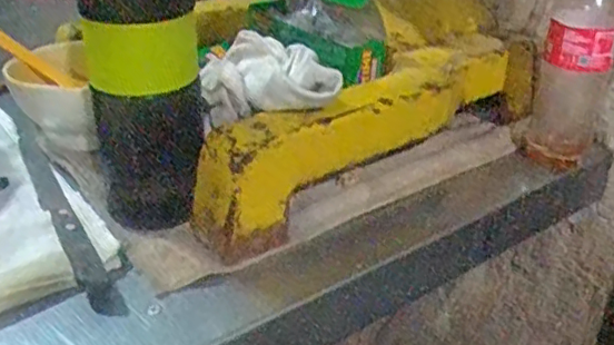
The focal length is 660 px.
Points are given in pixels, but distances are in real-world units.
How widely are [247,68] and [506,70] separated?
0.874ft

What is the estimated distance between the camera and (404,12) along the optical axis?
0.59 metres

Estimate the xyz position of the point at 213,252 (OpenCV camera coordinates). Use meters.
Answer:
(-0.062, 0.053, 0.435)

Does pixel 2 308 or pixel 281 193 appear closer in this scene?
pixel 2 308

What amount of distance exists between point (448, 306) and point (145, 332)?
0.58 meters

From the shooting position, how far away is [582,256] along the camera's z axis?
26.55 inches

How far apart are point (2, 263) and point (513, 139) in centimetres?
43.0

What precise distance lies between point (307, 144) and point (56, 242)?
18.2 cm

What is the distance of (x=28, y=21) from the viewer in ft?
2.36

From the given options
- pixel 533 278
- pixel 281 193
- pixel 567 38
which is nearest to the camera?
pixel 281 193

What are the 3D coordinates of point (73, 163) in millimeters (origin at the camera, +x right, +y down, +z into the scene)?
(-187, -8, 528)

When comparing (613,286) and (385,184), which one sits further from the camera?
(613,286)

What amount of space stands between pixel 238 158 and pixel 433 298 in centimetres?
55.1

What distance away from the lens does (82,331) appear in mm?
384

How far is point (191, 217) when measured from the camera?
18.10 inches

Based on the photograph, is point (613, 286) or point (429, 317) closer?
point (613, 286)

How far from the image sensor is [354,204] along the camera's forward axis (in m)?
0.51

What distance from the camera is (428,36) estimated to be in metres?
0.61

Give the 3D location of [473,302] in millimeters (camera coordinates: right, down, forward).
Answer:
(214, 167, 848)

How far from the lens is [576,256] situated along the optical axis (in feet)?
2.23

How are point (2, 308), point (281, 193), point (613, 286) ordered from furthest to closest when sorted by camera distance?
1. point (613, 286)
2. point (281, 193)
3. point (2, 308)

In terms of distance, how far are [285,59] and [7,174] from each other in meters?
0.25

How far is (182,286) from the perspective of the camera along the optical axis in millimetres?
418
